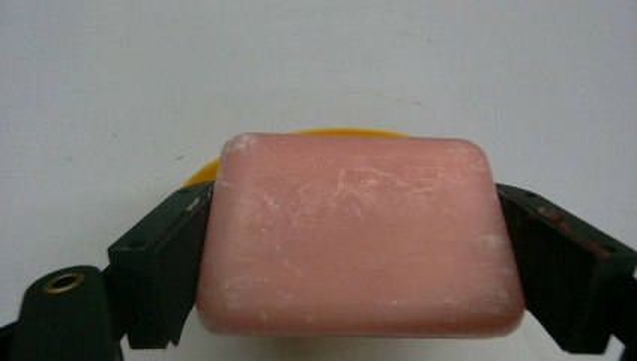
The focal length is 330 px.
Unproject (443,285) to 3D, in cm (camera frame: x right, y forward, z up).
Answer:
(2.8, 7.2, -2.3)

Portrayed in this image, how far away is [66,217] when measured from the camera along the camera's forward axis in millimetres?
170

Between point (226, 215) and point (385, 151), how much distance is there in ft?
0.14

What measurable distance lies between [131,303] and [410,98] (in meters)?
0.21

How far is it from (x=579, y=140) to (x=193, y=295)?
0.844ft

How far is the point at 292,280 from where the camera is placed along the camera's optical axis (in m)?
0.07

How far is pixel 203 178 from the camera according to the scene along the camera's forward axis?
0.11 m

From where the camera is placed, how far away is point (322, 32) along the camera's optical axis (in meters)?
0.26

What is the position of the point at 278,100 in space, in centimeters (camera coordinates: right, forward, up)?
(-2.7, 21.9, 5.4)

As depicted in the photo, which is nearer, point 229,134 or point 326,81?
point 229,134

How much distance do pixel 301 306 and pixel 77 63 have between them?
0.25 m

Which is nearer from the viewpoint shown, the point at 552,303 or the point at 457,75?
the point at 552,303

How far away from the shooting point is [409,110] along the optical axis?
22.3 centimetres

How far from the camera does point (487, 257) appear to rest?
0.07 meters

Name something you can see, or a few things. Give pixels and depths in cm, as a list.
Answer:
- pink soap bar (359,235): 7.6 cm

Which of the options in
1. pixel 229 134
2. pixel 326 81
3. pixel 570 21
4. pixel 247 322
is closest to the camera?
pixel 247 322

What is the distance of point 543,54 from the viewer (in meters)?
0.26

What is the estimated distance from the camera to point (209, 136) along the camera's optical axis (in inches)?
7.92
